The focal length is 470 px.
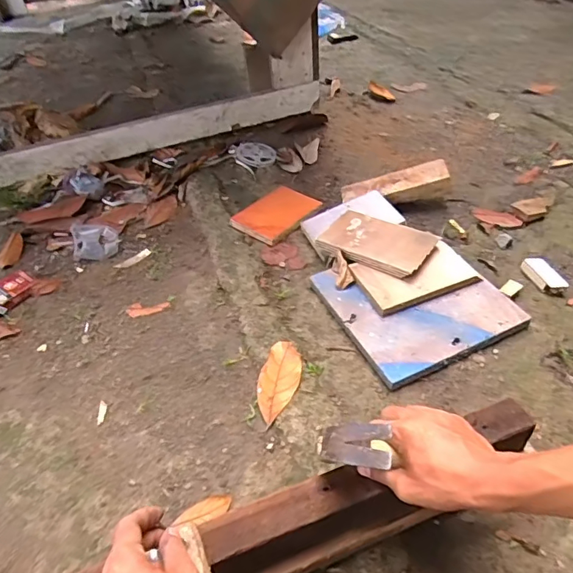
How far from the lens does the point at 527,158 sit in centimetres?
109.4

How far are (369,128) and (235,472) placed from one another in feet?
3.199

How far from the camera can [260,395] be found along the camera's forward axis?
681mm

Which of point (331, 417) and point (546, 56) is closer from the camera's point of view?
point (331, 417)

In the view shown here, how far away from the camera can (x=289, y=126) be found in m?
1.268

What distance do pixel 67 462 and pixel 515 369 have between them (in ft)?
2.087

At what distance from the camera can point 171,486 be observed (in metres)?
0.617

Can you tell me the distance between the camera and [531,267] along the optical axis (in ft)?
2.607

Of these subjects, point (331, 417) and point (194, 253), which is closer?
point (331, 417)

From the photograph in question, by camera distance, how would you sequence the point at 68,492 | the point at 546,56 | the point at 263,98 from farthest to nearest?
the point at 546,56 → the point at 263,98 → the point at 68,492

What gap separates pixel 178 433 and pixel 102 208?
62.0 cm

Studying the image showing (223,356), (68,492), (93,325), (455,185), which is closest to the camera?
(68,492)

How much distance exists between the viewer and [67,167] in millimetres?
1153

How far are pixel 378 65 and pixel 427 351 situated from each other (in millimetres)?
1165

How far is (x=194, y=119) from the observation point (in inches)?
46.48

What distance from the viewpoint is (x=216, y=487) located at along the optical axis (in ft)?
2.003

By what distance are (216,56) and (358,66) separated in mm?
522

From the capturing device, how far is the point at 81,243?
3.093ft

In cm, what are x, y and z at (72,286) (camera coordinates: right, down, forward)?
(-41.0, 0.1, 90.6)

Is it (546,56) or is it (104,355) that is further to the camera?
(546,56)

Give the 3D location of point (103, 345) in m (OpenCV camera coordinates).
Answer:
(-0.307, 0.099, 0.797)

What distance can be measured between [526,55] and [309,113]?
0.784m

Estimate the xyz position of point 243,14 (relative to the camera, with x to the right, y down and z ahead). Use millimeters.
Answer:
(-94, -597, 1038)
